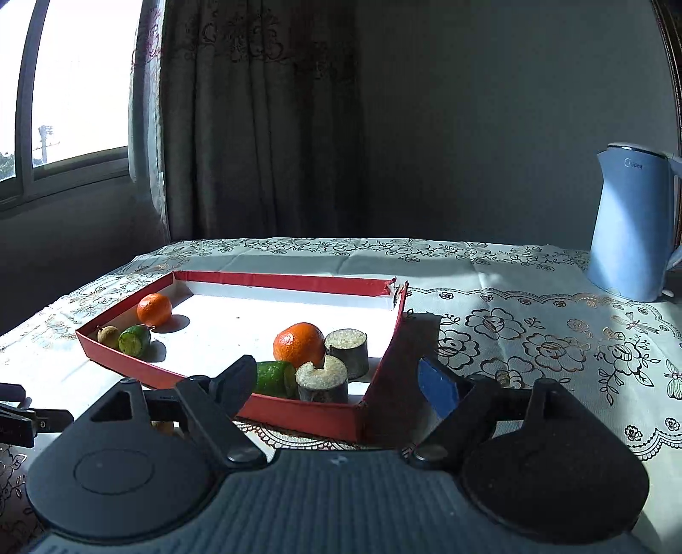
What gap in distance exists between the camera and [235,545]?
3.3 cm

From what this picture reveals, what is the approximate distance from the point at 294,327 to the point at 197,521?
0.719ft

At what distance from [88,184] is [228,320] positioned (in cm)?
77.0

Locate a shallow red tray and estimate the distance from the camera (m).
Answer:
[299, 405], 0.181 m

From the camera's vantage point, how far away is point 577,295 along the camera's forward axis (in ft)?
1.151

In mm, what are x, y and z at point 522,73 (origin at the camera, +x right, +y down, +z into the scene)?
(719, -817, 883)

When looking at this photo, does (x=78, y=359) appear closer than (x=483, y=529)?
No

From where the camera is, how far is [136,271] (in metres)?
0.544

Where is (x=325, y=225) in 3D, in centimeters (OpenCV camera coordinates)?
(-4.8, -22.8, 122.9)

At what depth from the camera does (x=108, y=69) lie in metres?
0.637

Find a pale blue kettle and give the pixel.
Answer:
(631, 226)

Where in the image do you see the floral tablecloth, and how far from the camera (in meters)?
[533, 341], 0.273 meters

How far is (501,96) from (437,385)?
4.227 feet

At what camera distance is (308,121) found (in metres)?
1.077

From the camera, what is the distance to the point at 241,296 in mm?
392

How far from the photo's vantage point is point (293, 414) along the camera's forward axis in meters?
0.187

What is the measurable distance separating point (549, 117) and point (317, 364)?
126.2 centimetres

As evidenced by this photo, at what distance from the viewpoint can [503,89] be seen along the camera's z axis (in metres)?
0.947

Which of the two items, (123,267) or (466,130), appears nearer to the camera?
(123,267)

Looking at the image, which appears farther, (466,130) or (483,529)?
(466,130)
